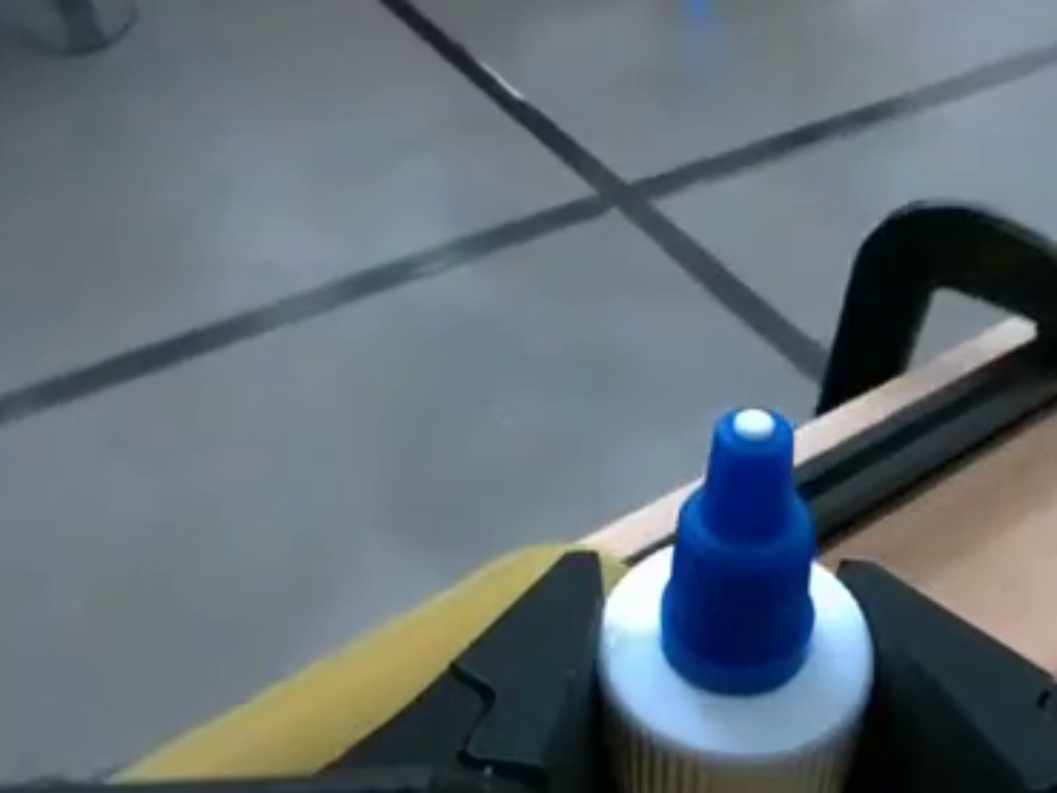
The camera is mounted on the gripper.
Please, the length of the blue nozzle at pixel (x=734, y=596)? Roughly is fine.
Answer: About 1 inch.
